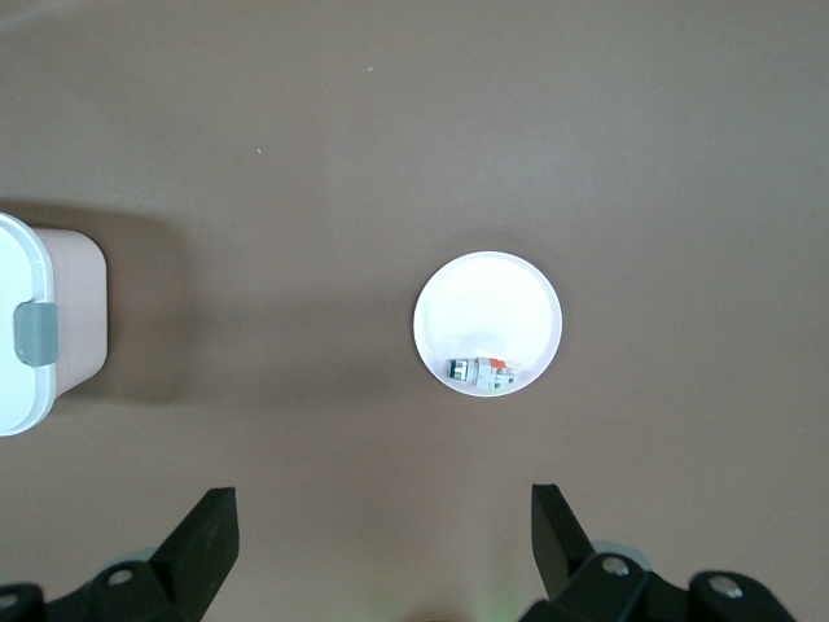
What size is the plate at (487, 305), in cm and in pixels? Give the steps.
True span ≈ 18.4 cm
Edges: (413, 323), (561, 323)
Span in the image = 561 - 413 = 148 px
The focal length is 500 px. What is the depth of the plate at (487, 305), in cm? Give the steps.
Distance = focal length × true span / span in the image = 500 × 18.4 / 148 = 62.2 cm
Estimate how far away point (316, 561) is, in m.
0.710
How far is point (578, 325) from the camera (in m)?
0.637
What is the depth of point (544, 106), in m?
0.595
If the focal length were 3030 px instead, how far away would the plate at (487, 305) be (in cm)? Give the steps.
Distance = focal length × true span / span in the image = 3030 × 18.4 / 148 = 376.7 cm
